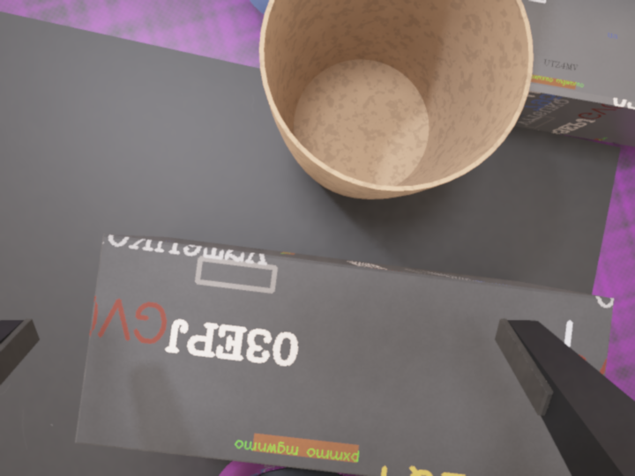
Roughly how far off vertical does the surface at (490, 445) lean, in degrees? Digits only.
90
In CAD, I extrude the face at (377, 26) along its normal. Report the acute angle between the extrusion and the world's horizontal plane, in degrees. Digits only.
6
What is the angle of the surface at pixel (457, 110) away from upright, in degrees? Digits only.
6
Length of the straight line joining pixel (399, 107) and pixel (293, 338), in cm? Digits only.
10.8
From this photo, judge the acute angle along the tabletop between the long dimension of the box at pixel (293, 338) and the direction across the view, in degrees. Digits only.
7
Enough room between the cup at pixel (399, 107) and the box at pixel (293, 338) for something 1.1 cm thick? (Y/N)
Y
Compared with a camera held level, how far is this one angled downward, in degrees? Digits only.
88
